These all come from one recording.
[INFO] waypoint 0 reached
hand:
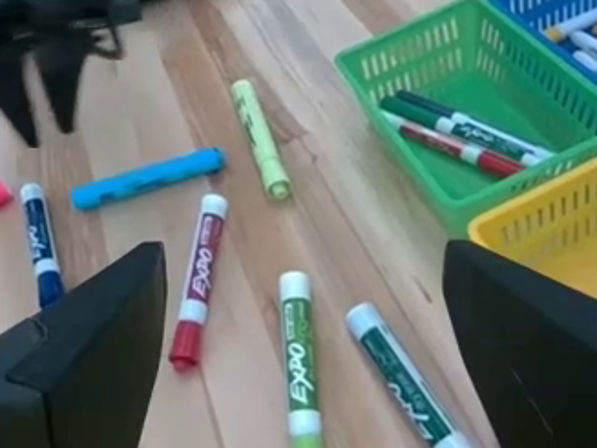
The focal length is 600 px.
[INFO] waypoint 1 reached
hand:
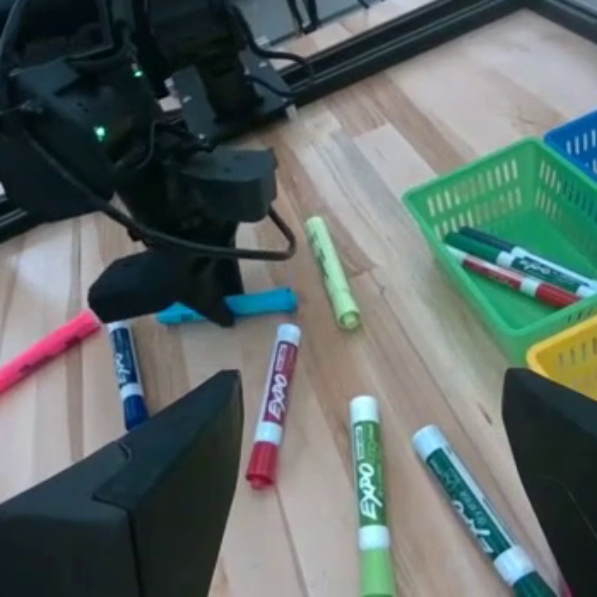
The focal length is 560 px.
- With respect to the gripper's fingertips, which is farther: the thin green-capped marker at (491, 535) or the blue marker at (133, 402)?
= blue marker
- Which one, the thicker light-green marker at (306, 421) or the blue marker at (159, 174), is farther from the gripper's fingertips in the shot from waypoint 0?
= blue marker
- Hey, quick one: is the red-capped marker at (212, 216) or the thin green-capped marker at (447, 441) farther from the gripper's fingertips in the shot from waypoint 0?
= red-capped marker
